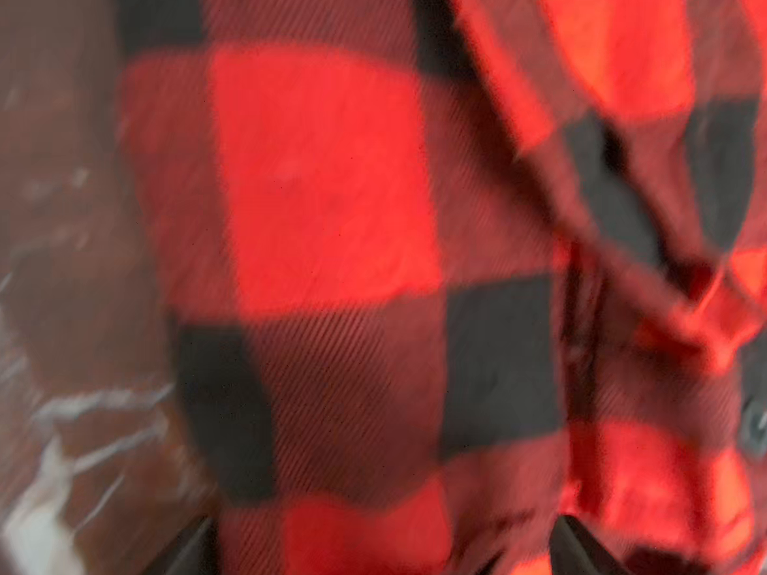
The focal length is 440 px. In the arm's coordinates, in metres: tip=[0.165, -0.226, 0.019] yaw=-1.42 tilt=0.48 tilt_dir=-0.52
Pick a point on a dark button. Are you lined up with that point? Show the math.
Dark button: at (758, 425)
Where the gripper would land: (379, 546)
Offset right in the picture ≈ 0.086 m
Offset up in the picture ≈ 0.021 m
Picture right, in the arm's axes = (cos(yaw), sin(yaw)) = (cos(-1.42), sin(-1.42)) = (0.150, -0.989)
Picture up, in the arm's axes = (-sin(yaw), cos(yaw)) = (0.989, 0.150)
Move = offset right × picture right + offset up × picture up = 0.086 × (0.150, -0.989) + 0.021 × (0.989, 0.150) = (0.034, -0.082) m
Target = tip + move = (0.165, -0.226) + (0.034, -0.082) = (0.199, -0.308) m
Distance to move = √(0.034² + (-0.082)²) = 0.089 m
Lined up (within 0.02 m)? 0.089 ≥ 0.02, so no
